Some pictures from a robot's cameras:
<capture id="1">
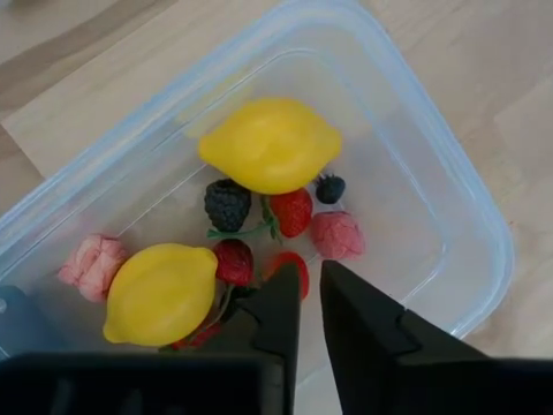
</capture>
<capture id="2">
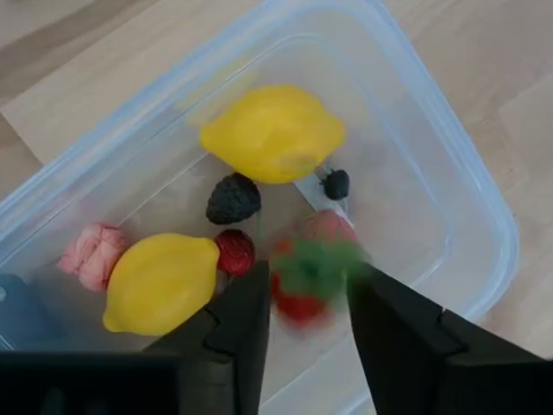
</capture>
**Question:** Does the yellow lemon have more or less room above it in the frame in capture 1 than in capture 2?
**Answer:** More.

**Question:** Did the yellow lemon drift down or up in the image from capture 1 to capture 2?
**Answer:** Up.

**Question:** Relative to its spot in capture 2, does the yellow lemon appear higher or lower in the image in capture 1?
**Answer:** Lower.

